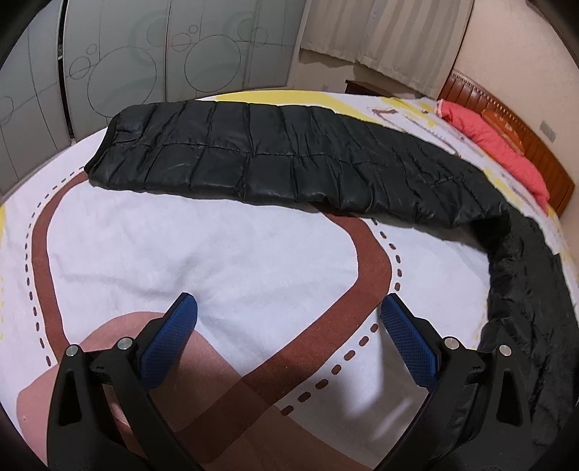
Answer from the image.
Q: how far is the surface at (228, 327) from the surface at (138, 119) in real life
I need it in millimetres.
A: around 216 millimetres
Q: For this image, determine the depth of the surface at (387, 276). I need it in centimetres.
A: around 13.0 centimetres
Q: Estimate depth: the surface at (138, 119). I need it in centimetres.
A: around 16.7 centimetres
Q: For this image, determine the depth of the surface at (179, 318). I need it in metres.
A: around 0.084 metres
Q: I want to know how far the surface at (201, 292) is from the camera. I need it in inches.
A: around 4.1 inches
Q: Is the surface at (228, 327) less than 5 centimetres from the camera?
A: nope
